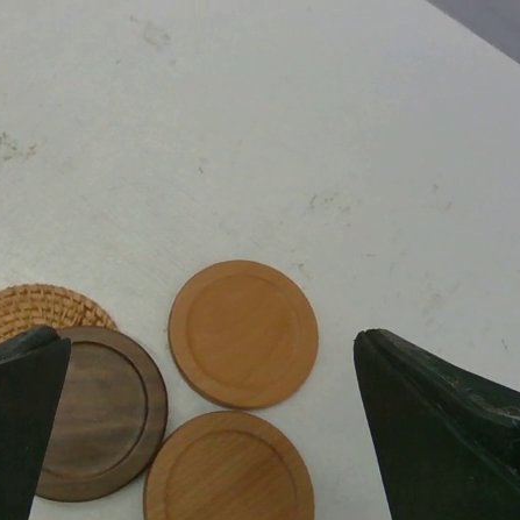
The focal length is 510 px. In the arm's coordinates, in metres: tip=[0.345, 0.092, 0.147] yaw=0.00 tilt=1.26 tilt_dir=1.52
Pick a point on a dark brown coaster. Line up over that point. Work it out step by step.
Dark brown coaster: at (111, 419)
Where the gripper would land: (170, 406)
Error right in the image ≈ -0.032 m
Error up in the image ≈ -0.009 m
Image right, in the arm's axes = (cos(yaw), sin(yaw)) = (cos(0.00), sin(0.00)) = (1.000, 0.000)
Image up, in the arm's axes = (-sin(yaw), cos(yaw)) = (0.000, 1.000)
Move = error right · image right + error up · image up = -0.032 · (1.000, 0.000) + (-0.009) · (0.000, 1.000) = (-0.032, -0.009) m
New position = tip + move = (0.345, 0.092) + (-0.032, -0.009) = (0.313, 0.083) m
Length of the move = √((-0.032)² + (-0.009)²) = 0.033 m
Lined up to begin with (within 0.02 m)? 0.033 ≥ 0.02, so no
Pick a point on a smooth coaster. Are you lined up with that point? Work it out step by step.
Smooth coaster: at (241, 322)
Where the gripper would land: (170, 406)
Error right in the image ≈ 0.040 m
Error up in the image ≈ 0.049 m
Image right, in the arm's axes = (cos(yaw), sin(yaw)) = (cos(0.00), sin(0.00)) = (1.000, 0.000)
Image up, in the arm's axes = (-sin(yaw), cos(yaw)) = (0.000, 1.000)
Move = error right · image right + error up · image up = 0.040 · (1.000, 0.000) + 0.049 · (0.000, 1.000) = (0.040, 0.049) m
New position = tip + move = (0.345, 0.092) + (0.040, 0.049) = (0.385, 0.141) m
Length of the move = √(0.040² + 0.049²) = 0.063 m
Lined up (within 0.02 m)? 0.063 ≥ 0.02, so no
